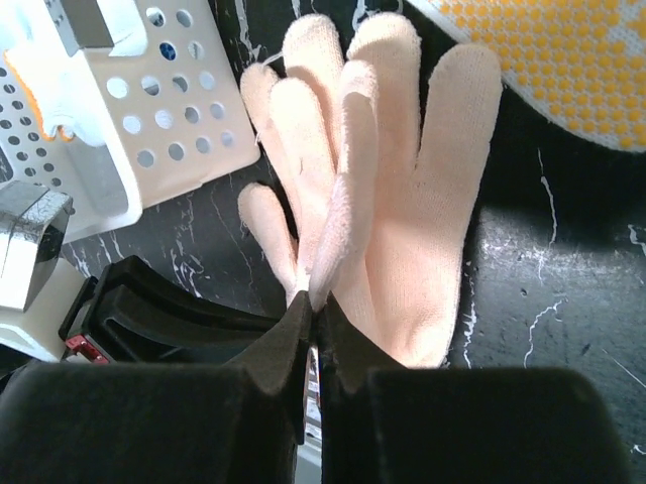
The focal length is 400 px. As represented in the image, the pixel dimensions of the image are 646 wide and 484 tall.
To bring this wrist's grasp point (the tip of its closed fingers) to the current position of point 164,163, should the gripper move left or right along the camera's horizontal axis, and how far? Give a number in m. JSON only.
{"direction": "left", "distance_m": 0.066}

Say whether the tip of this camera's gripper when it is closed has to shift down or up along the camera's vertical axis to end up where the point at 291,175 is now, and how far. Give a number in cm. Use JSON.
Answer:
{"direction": "up", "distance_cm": 5.6}

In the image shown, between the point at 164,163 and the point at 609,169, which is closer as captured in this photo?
the point at 609,169

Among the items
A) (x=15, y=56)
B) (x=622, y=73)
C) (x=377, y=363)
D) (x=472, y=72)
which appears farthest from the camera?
(x=15, y=56)

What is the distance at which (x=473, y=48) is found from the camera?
5.24 inches

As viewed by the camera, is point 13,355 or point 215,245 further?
point 215,245

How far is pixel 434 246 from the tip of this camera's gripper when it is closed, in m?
0.058

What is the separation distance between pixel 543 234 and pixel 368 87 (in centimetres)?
8.8

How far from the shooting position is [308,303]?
0.125 meters

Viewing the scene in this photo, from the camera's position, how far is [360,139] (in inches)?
6.07

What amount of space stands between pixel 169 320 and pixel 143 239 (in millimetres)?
190

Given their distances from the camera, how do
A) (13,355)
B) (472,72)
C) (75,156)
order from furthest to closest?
(75,156)
(13,355)
(472,72)

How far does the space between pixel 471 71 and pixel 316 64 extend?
0.069 m

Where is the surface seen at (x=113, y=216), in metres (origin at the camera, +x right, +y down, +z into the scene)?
(-0.095, -0.014, 0.177)

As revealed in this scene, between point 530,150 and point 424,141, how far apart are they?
0.039 m

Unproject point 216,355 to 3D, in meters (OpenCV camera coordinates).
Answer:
(-0.057, 0.058, 0.209)

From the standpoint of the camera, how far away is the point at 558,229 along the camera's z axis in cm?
14.6

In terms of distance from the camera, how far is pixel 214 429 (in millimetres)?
30

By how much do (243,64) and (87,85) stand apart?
84 mm

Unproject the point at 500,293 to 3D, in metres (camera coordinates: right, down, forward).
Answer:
(0.076, 0.021, 0.170)

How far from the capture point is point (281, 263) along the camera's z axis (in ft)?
0.740

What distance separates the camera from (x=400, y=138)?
0.162 metres

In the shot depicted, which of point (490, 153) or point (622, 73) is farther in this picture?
point (490, 153)

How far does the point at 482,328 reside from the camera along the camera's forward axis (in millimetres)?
182

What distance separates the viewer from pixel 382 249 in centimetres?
17.8

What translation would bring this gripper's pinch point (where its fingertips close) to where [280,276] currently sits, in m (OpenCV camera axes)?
(-0.023, -0.002, 0.082)

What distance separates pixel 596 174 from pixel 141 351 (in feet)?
0.666
